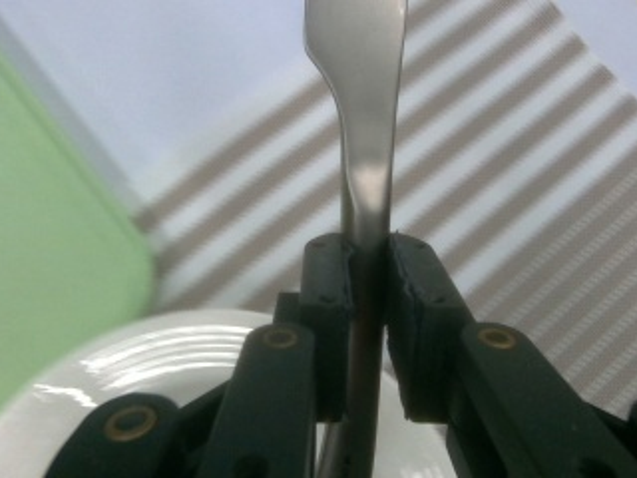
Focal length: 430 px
**Question:** is the point at column 24, row 357 behind the knife at column 363, row 120 depth-wise
Reply YES or NO.
**Answer:** YES.

**Question:** is the plate at column 134, row 367 behind the point at column 76, row 234 depth-wise
Reply YES or NO.
**Answer:** NO.

**Question:** is the point at column 424, row 44 behind the point at column 482, row 429 depth-wise
Reply YES or NO.
**Answer:** YES.

**Question:** In the actual world, the knife at column 363, row 120 is how far from the plate at column 134, row 367? Reply in plain English.
**Answer:** The 3D distance between the knife at column 363, row 120 and the plate at column 134, row 367 comes to 15.1 cm.

**Question:** I'd like the distance from the camera to the point at column 245, row 42. Reply in plain English.
**Answer:** The point at column 245, row 42 appears at a camera distance of 24.0 cm.

